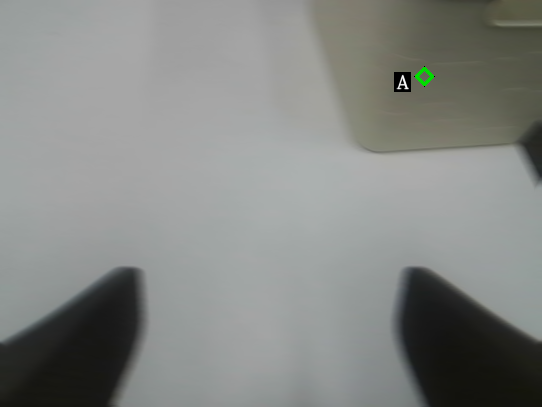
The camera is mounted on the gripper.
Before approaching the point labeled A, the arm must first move 137mm right and 32mm up.
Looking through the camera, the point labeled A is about 366mm away.
